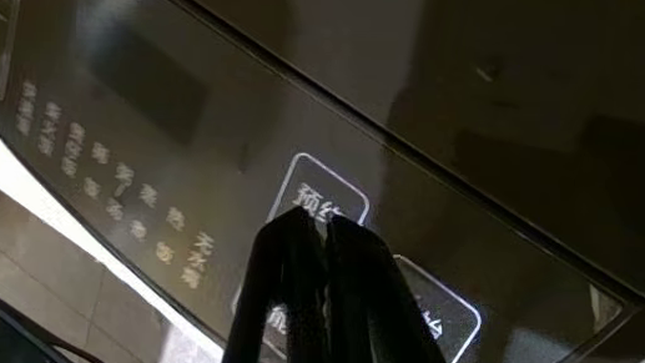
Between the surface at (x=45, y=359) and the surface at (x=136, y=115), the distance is 13.9 inches.
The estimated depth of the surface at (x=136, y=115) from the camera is 7.4 inches.
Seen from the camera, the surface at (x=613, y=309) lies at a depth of 5.5 inches.
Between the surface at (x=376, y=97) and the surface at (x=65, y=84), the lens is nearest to the surface at (x=376, y=97).
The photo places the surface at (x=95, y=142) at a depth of 7.8 inches.
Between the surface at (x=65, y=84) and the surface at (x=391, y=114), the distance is 3.6 inches.
